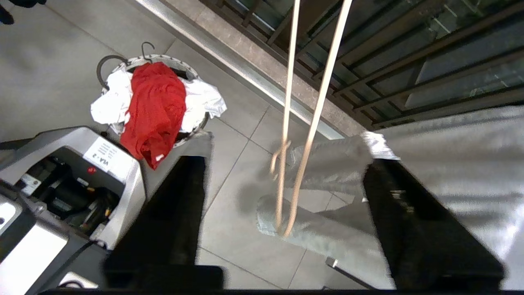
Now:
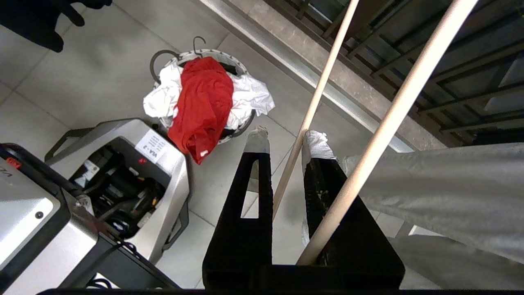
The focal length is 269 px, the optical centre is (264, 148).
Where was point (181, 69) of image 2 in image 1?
[131, 74]
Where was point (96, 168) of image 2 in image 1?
[37, 182]
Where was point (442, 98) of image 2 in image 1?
[371, 97]
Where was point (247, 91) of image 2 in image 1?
[199, 94]
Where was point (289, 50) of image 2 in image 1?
[237, 56]
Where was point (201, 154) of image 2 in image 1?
[157, 158]
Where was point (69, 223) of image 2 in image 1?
[36, 225]
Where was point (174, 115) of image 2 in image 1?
[126, 121]
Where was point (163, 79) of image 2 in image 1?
[112, 84]
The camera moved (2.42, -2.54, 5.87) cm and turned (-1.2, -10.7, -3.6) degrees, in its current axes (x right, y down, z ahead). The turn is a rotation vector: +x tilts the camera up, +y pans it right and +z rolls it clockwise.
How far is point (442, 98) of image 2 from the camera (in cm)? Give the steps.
In image 1: (371, 97)
Lens distortion: small
With the camera's turn undone = (371, 97) rotated by (1.2, 10.7, 3.6) degrees = (439, 95)
Disparity in x = 439 - 442 = -3 px, too small to triangulate
Depth ~ 105.4 cm
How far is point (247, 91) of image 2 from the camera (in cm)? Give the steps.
In image 1: (199, 94)
Lens distortion: small
With the camera's turn undone = (199, 94) rotated by (1.2, 10.7, 3.6) degrees = (254, 87)
Disparity in x = 254 - 247 = 7 px, too small to triangulate
Depth ~ 104.2 cm
